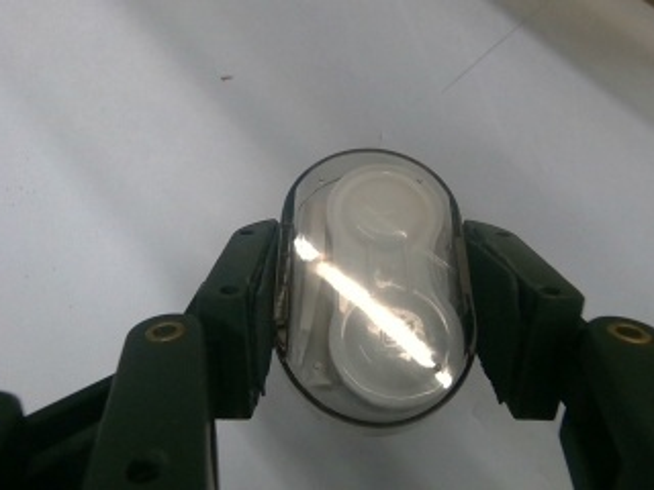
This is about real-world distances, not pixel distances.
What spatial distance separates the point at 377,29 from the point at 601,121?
84mm

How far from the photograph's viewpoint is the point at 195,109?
151 mm

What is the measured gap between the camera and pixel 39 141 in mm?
148

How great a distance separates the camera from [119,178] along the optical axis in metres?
0.14

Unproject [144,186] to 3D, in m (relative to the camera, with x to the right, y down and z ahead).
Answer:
(-0.058, -0.019, 0.142)

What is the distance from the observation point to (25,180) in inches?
5.64

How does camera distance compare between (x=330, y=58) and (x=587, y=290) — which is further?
(x=330, y=58)

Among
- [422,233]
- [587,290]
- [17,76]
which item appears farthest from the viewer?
[17,76]

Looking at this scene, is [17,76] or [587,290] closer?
[587,290]

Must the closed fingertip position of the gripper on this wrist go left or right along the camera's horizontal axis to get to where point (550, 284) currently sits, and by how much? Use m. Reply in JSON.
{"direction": "right", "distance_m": 0.026}

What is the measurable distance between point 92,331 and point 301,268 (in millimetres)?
80

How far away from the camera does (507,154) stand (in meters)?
0.14

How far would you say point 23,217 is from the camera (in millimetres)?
139

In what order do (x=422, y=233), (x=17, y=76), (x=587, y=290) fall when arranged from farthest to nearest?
(x=17, y=76) → (x=587, y=290) → (x=422, y=233)

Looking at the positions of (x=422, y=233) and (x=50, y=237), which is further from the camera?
(x=50, y=237)

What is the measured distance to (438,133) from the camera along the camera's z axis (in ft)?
0.48

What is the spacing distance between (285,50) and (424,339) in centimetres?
12.5

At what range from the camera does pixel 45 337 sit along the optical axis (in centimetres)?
12.8

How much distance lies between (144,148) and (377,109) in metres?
0.08

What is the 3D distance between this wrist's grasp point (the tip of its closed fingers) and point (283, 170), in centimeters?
5.0

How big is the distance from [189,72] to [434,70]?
8.6 cm

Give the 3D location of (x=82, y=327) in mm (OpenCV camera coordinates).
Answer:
(-70, 24, 128)

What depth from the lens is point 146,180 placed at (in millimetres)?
143

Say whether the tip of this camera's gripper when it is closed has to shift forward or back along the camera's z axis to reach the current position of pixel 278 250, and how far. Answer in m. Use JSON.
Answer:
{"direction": "back", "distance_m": 0.020}

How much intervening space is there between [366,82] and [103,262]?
10.4 centimetres

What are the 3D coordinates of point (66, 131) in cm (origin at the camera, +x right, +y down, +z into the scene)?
(-8.7, -3.8, 14.9)

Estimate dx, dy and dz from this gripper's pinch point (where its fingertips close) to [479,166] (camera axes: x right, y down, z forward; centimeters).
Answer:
(3.9, -3.2, 3.1)
